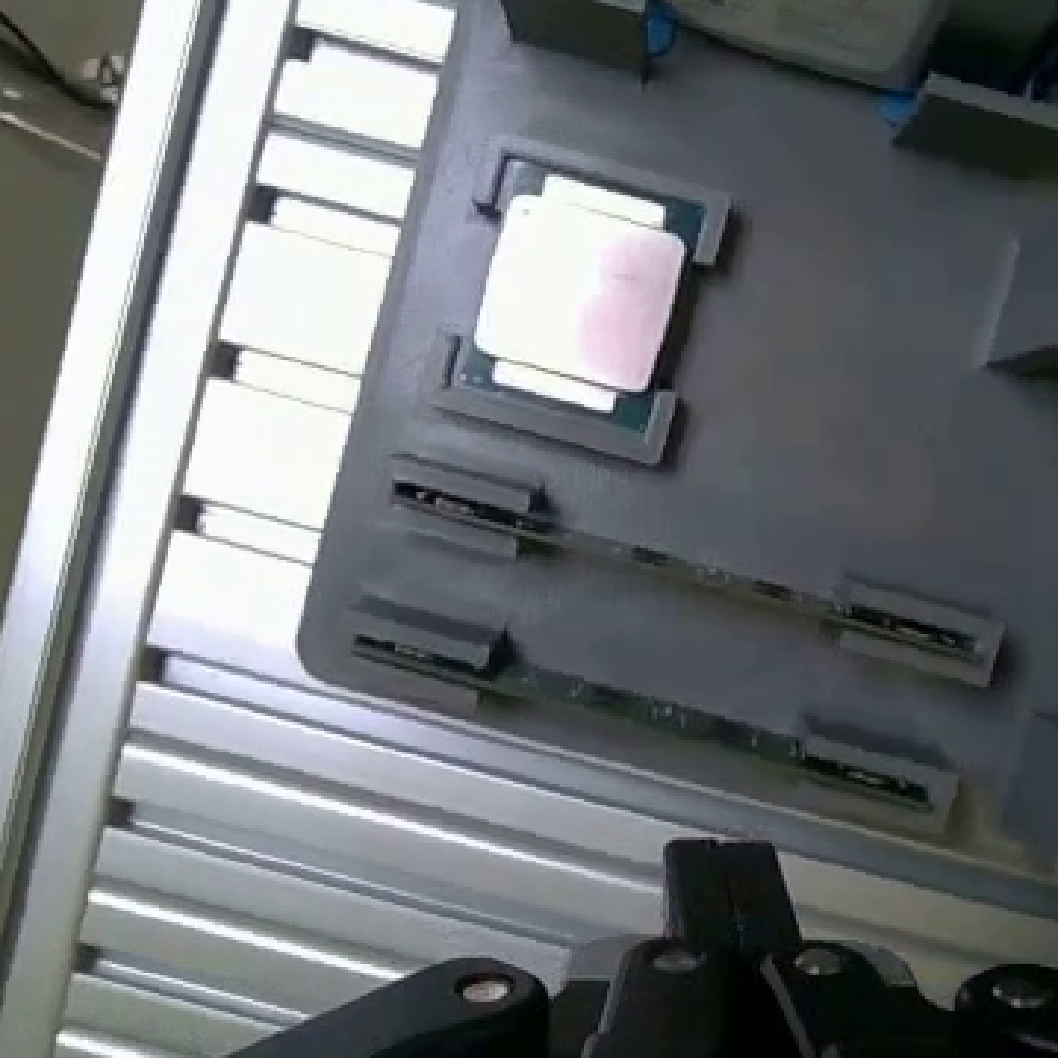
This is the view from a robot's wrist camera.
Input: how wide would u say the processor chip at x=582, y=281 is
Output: 1.7 inches
